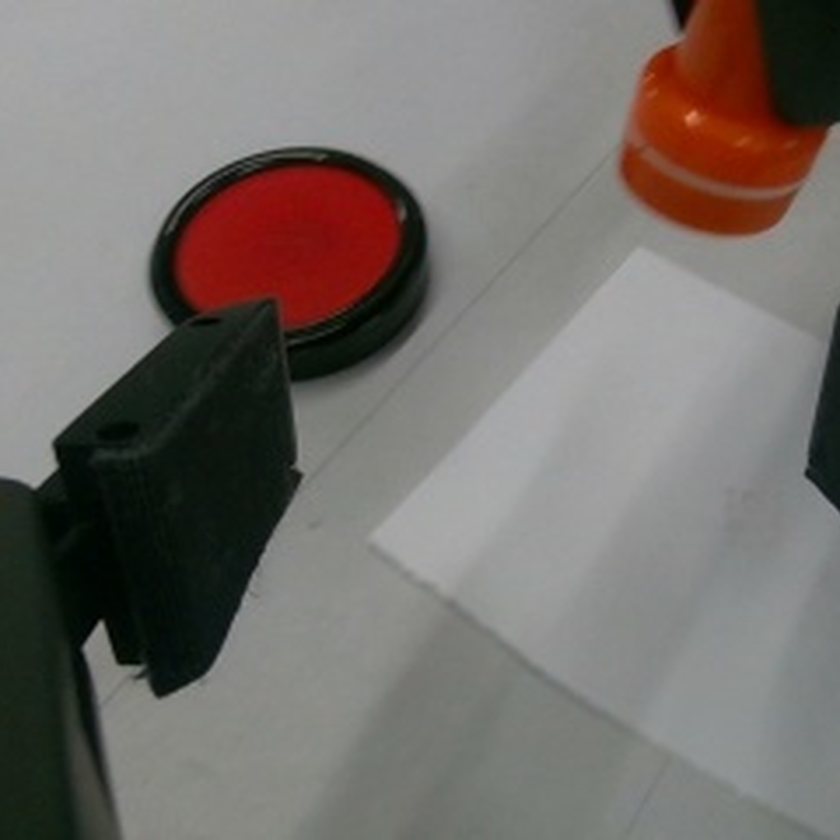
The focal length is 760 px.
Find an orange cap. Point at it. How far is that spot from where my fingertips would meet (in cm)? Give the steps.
Where the fingertips would meet: at (537, 387), depth ≈ 10.8 cm
Orange cap: at (719, 162), depth ≈ 9.5 cm
Ahead = object depth − fingertip depth = 9.5 − 10.8 = -1.3 cm
Right of the fingertips ≈ 2.2 cm
Down from the fingertips ≈ -2.8 cm
Distance = √(ahead² + right² + down²) = √((-1.3)² + 2.2² + (-2.8)²) = 3.8 cm
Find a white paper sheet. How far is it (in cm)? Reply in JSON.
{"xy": [621, 526], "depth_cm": 16.1}
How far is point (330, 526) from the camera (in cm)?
16.3
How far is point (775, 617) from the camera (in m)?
0.150
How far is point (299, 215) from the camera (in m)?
0.194
